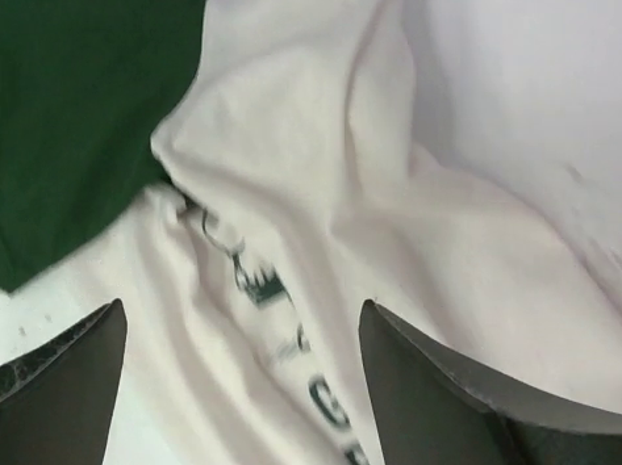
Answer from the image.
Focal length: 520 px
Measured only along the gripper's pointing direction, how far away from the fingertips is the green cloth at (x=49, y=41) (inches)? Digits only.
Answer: 8.1
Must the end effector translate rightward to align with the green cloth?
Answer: No.
